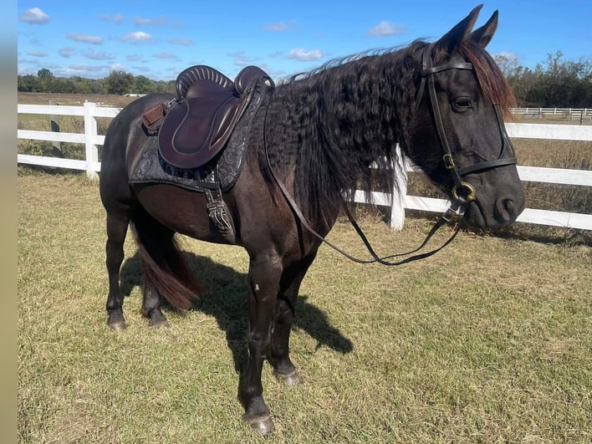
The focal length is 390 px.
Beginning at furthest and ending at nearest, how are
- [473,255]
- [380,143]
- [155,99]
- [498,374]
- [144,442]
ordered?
[473,255], [155,99], [498,374], [144,442], [380,143]

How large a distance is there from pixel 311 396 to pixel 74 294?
2677mm

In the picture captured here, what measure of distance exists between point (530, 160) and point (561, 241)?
1.32 meters

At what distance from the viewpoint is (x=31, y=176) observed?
358 inches

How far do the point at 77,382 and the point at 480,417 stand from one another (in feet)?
8.61

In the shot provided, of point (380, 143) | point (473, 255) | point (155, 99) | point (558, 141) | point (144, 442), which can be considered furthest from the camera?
point (558, 141)

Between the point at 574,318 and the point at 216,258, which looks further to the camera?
the point at 216,258

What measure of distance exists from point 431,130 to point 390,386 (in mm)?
1805

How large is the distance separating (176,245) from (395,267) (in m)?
2.63

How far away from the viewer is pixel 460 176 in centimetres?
166

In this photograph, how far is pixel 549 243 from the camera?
5.16 m

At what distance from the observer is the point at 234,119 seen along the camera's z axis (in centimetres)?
228

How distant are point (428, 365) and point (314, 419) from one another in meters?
0.98

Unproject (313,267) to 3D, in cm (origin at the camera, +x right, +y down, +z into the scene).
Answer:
(21, 55, 475)

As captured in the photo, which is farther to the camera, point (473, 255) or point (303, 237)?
point (473, 255)

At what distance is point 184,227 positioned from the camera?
8.87 ft

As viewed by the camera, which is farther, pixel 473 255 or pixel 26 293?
pixel 473 255

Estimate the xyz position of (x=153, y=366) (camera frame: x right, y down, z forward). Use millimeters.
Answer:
(-1045, 1060, 2891)

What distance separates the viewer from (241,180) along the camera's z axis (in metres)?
2.21

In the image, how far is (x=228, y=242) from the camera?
248 centimetres

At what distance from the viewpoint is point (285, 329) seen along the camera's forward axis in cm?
277

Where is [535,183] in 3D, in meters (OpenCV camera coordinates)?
(3.58, -0.58, 5.72)

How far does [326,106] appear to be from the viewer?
6.31ft
